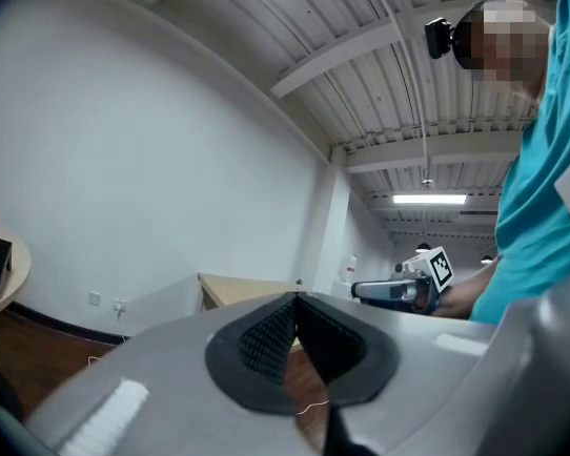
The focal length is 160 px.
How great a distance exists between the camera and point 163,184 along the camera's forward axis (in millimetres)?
890

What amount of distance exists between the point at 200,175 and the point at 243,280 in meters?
0.919

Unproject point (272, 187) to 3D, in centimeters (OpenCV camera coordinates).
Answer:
(-12.1, -40.3, 154.0)

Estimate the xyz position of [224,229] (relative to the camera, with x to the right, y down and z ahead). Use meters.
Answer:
(-0.489, 0.016, 1.241)

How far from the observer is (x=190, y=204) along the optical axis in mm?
1037

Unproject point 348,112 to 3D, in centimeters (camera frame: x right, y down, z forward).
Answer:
(73.9, -133.7, 150.4)

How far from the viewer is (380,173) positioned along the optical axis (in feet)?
7.968

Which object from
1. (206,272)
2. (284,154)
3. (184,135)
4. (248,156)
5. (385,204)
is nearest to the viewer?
(184,135)

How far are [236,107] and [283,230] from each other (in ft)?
4.212

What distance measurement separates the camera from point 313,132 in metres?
1.748

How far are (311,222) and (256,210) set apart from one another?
86.4 centimetres

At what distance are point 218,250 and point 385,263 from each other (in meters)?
5.303

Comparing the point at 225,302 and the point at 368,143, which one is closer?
the point at 225,302

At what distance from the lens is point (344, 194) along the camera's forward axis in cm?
213.6

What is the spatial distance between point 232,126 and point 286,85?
64.3cm

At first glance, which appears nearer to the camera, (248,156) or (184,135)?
(184,135)

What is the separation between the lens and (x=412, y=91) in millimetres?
949

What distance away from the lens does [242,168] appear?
4.222 ft

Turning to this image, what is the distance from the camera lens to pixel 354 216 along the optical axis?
2.968 meters

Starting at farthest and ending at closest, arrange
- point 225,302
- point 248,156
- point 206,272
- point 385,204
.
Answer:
1. point 385,204
2. point 248,156
3. point 206,272
4. point 225,302

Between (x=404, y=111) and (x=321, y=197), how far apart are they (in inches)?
56.53

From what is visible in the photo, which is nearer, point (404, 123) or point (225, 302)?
point (225, 302)

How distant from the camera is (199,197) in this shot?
42.24 inches
